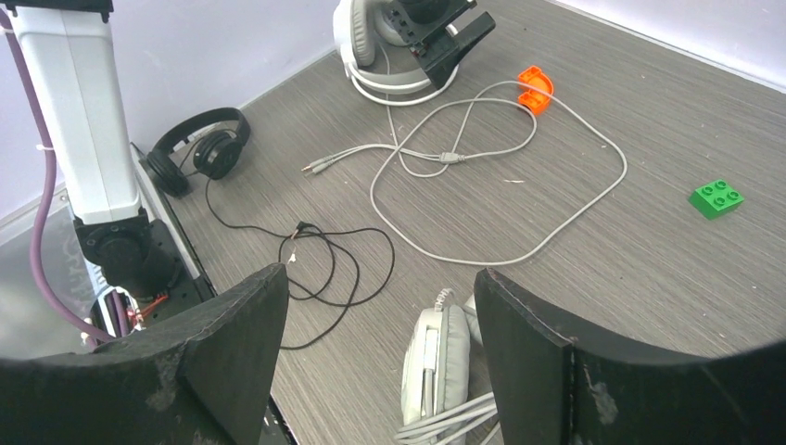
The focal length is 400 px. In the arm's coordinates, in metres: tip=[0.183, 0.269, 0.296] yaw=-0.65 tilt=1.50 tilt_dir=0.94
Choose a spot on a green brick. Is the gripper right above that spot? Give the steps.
Green brick: at (716, 198)
Where the gripper would land: (429, 394)
Offset right in the picture ≈ 0.308 m
Offset up in the picture ≈ 0.195 m
Picture right, in the arm's axes = (cos(yaw), sin(yaw)) = (cos(-0.65), sin(-0.65)) = (0.796, -0.605)
Picture up, in the arm's axes = (-sin(yaw), cos(yaw)) = (0.605, 0.796)
Move = offset right * picture right + offset up * picture up = 0.308 * (0.796, -0.605) + 0.195 * (0.605, 0.796) = (0.363, -0.031) m
Goal = tip + move = (0.183, 0.269) + (0.363, -0.031) = (0.546, 0.238) m
Length of the move = sqrt(0.363^2 + (-0.031)^2) = 0.364 m
Lined up (within 0.02 m)? 0.364 >= 0.02, so no
